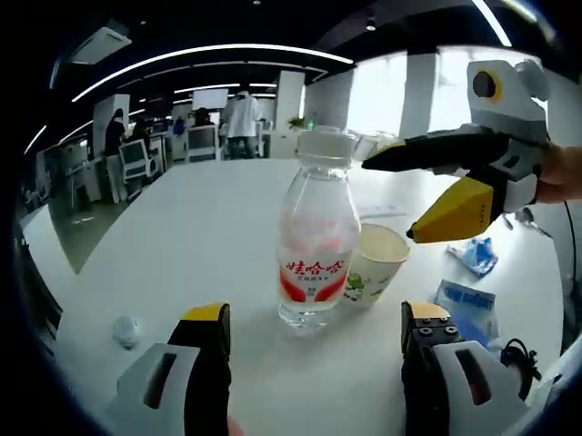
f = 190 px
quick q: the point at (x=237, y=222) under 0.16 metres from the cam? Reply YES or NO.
NO
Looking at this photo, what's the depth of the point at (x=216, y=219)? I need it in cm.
around 34.7 centimetres
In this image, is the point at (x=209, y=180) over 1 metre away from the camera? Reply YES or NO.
NO
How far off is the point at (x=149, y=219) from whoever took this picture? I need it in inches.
around 12.5 inches
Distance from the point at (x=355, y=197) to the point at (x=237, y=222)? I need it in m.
around 0.318 metres
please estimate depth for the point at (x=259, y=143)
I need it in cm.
around 266.6 centimetres
